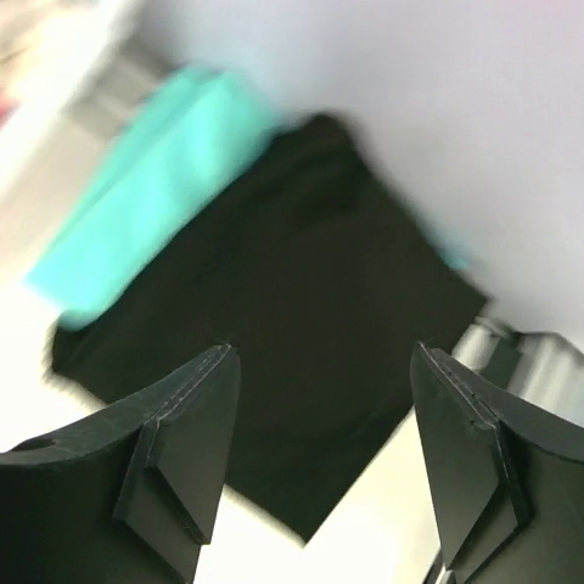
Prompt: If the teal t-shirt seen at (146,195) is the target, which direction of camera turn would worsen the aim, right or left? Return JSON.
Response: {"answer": "right"}

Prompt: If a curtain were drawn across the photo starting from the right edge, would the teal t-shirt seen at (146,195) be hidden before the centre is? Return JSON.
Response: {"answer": "no"}

